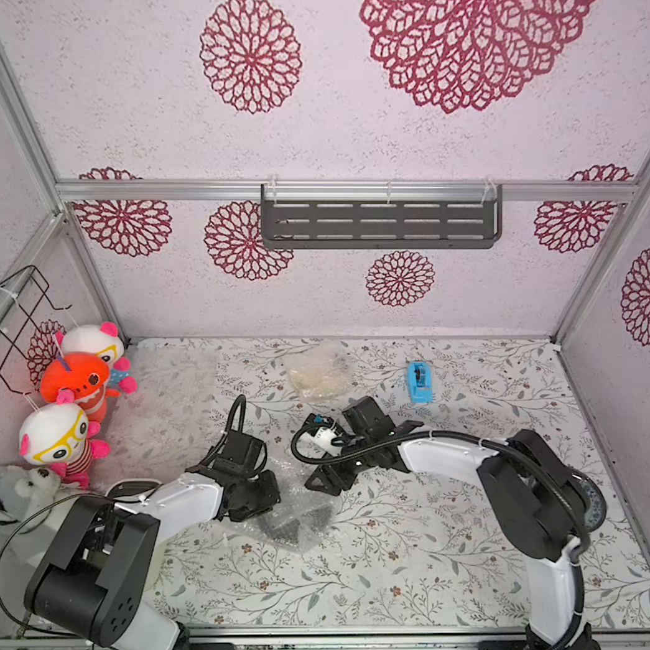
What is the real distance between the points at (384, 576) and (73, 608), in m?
0.56
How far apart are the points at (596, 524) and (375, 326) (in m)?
0.69
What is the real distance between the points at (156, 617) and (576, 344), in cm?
116.9
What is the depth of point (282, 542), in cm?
86.6
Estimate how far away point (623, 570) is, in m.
0.86
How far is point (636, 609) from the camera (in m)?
0.82
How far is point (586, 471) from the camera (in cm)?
99.4
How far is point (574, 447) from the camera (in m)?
1.03
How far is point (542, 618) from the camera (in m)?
0.63
